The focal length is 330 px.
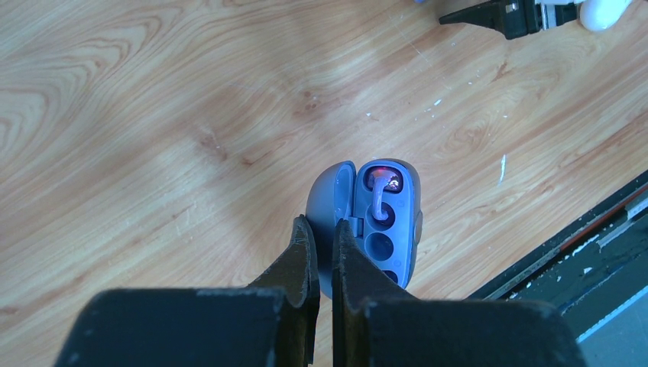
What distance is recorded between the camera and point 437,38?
301 mm

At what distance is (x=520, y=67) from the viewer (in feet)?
1.074

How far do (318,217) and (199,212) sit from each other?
18.7 cm

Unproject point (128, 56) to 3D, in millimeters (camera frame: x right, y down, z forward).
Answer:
(-153, -98, 248)

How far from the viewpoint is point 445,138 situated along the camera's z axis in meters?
0.324

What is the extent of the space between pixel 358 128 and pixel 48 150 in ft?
0.812

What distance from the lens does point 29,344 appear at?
27.5 cm

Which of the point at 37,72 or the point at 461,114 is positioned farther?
the point at 461,114

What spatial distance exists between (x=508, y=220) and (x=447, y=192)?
3.44 inches

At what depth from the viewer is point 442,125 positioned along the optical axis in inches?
12.62

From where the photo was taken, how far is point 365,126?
30.3cm

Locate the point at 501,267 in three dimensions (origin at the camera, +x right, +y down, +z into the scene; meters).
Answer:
(0.196, 0.093, 0.376)

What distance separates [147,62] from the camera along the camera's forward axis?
0.252 m

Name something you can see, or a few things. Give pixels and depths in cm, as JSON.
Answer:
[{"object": "case", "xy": [386, 222], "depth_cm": 13.8}]

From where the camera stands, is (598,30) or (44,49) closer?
(44,49)

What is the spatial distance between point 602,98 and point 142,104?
0.458 meters

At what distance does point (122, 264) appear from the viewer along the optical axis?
27.8 centimetres

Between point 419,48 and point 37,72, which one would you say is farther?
point 419,48
